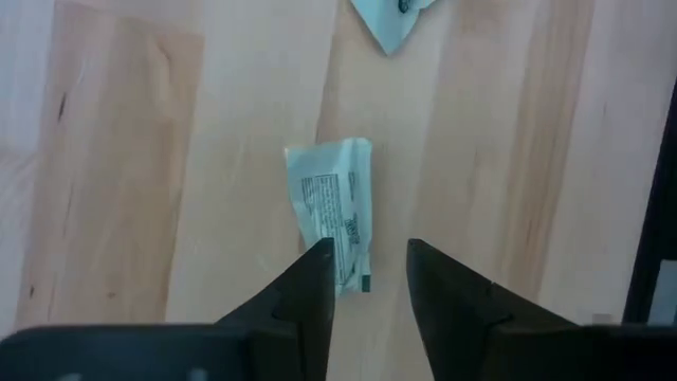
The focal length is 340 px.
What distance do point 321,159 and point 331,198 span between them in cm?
1.5

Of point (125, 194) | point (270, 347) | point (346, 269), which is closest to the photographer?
point (270, 347)

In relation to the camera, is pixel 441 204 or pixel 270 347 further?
pixel 441 204

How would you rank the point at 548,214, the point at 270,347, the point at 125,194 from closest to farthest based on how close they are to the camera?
the point at 270,347
the point at 125,194
the point at 548,214

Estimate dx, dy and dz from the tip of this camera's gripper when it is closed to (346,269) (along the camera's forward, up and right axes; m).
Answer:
(0.024, -0.010, -0.008)

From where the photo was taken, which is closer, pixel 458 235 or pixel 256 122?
pixel 256 122

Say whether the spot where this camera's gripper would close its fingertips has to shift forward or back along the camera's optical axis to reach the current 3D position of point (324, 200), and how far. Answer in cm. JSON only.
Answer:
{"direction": "forward", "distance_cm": 2.1}

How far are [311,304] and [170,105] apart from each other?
8.7 cm

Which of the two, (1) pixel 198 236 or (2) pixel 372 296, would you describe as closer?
(1) pixel 198 236

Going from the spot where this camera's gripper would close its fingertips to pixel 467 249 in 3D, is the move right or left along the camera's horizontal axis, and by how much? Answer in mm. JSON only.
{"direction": "right", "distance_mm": 47}

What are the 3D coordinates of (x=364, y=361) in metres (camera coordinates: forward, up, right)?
(0.145, -0.072, 0.010)

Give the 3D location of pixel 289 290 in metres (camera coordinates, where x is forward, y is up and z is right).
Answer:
(0.071, -0.020, -0.011)

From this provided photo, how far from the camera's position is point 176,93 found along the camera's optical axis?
0.115 m

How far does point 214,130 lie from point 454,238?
10.8 cm

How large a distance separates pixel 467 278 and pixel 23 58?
14.0cm

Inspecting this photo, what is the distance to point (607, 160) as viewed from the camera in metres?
0.174

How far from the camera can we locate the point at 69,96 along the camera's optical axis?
106mm

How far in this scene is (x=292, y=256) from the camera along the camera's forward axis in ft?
0.433

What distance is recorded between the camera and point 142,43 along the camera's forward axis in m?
0.110

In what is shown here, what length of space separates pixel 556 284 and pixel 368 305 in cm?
10.3

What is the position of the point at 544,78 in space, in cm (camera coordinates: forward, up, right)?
(15.8, 5.3, 9.4)

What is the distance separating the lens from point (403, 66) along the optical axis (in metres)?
0.137

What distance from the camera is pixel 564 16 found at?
15.7cm

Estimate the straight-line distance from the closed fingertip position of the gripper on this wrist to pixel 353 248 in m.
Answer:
0.025

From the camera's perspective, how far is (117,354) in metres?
0.035

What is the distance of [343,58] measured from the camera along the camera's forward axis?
0.130 meters
